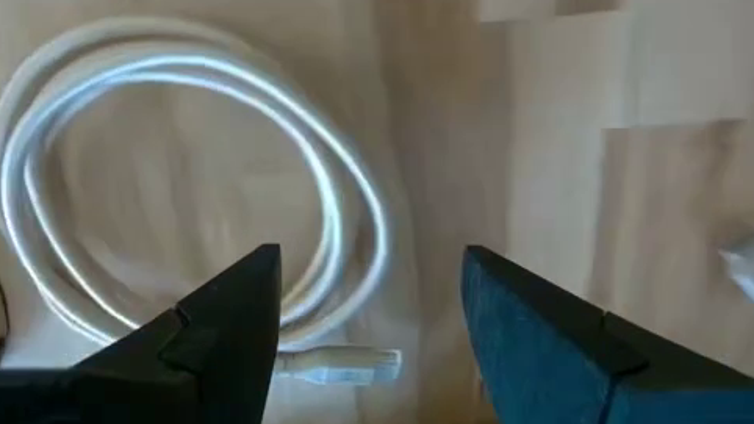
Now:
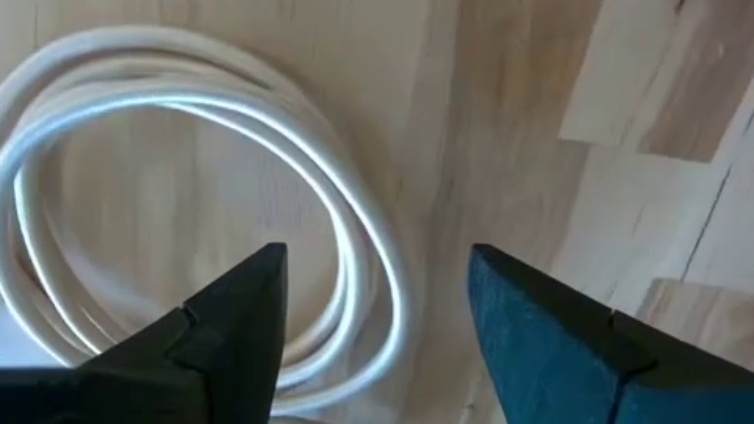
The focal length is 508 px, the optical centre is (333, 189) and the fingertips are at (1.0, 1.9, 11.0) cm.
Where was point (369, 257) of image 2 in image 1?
[344, 183]
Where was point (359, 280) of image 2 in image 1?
[340, 208]
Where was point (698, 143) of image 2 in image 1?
out of view
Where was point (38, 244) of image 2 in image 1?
[63, 242]
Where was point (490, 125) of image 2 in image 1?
[417, 27]
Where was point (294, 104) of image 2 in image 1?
[248, 55]
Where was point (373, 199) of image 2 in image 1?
[337, 126]
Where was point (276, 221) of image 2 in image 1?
[258, 167]
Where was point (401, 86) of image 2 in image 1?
[330, 16]
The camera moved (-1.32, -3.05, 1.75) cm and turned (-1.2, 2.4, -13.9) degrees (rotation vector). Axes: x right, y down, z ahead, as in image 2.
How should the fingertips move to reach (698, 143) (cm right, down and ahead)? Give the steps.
Match in image 1: out of view, so can't triangulate
Depth ≈ 14.4 cm
Right of the camera ≈ 10.5 cm
Down from the camera ≈ -1.3 cm
From the fingertips = (right, down, depth) - fingertips = (10.5, -1.3, 14.4) - (1.0, 1.9, 11.0) = (9.5, -3.2, 3.4) cm
Would the fingertips close on that exact spot? no
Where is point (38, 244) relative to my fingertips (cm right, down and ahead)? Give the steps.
Match in image 1: (63, 242)
Lens distortion: small
Corrected for the turn = (63, 242) rotated by (1.2, -2.4, 13.9) degrees = (32, 162)
Disparity in y = 162 - 244 = -82 px
Pixels from centre = 162 - 189 = -27 px
Depth = (focal length · move down - pixels from centre · move ahead) / disparity = (508 · (-3.05) - (-27) · 1.75) / (-82) = (-1549.4 - (-47.25)) / (-82) = -1502.15 / (-82) = 18.3 cm
Right of the camera = (x - centre x) · depth / focal length = (38 - 333) · 18.3 / 508 = -10.6 cm
Down from the camera = (y - centre y) · depth / focal length = (244 - 189) · 18.3 / 508 = 2.0 cm
From the fingertips = (right, down, depth) - fingertips = (-10.6, 2.0, 18.3) - (1.0, 1.9, 11.0) = (-11.6, 0.1, 7.3) cm
Would the fingertips close on that exact spot? no
